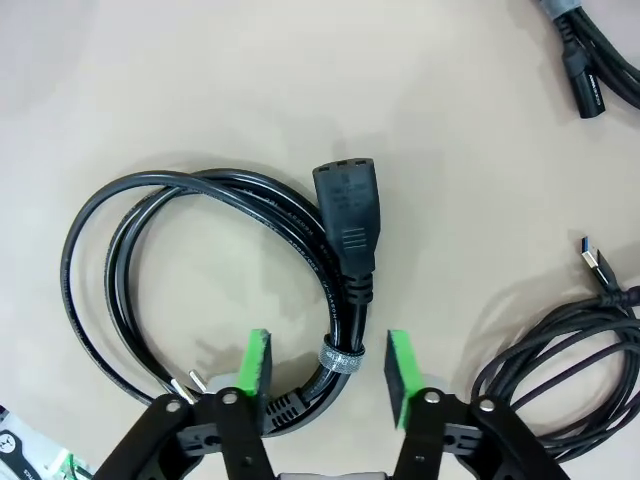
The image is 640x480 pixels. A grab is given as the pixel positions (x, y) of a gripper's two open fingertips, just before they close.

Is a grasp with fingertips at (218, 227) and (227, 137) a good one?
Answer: Yes

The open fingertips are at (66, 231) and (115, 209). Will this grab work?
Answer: No

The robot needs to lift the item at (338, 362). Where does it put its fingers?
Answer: [[74, 197], [150, 271]]

